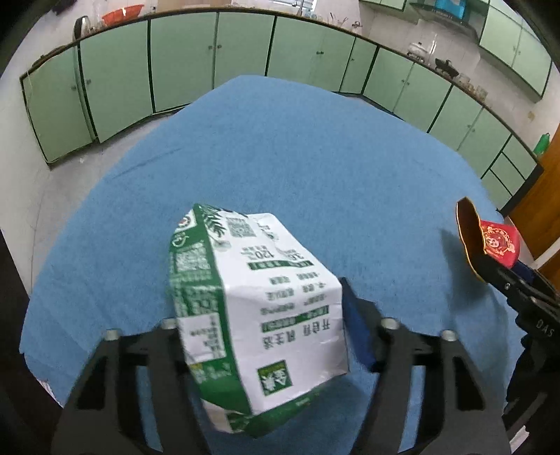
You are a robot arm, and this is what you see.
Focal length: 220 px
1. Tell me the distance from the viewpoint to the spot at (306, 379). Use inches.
2.9
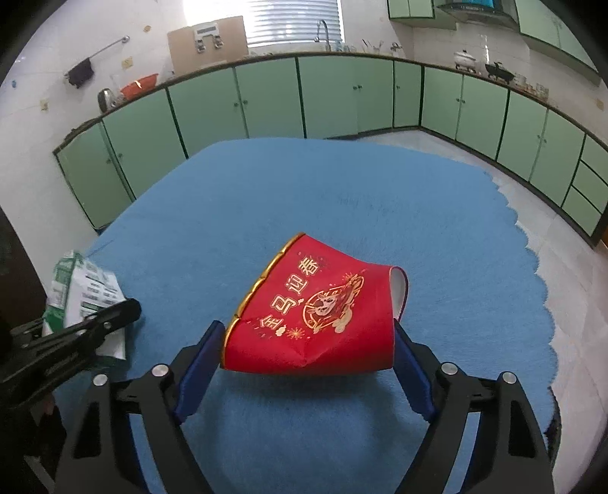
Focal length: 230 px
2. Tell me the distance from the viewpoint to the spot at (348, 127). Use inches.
64.1
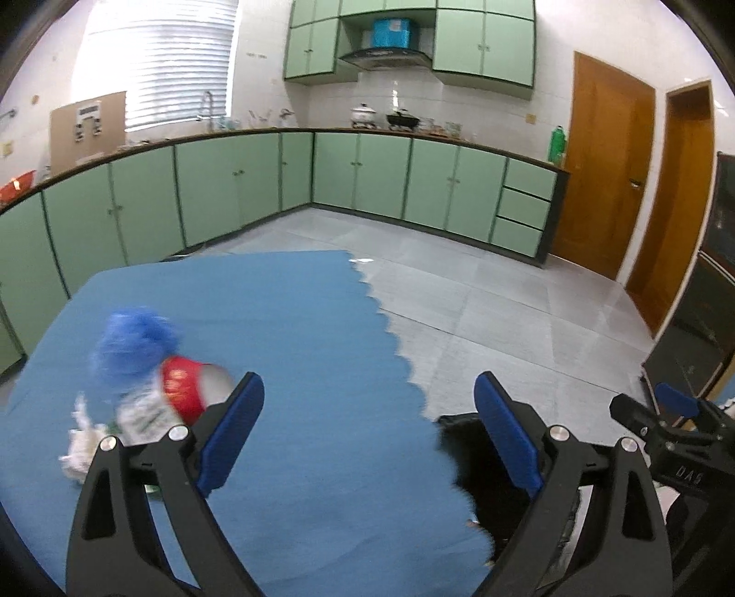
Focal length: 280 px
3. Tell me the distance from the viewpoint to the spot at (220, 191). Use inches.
61.5
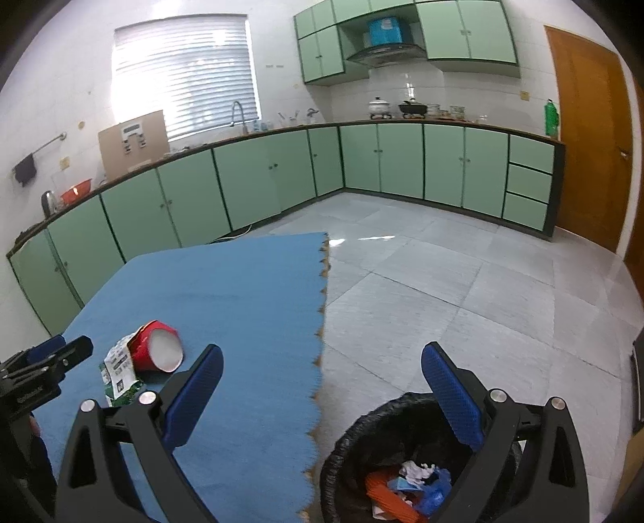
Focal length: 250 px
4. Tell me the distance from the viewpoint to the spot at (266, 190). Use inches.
73.8
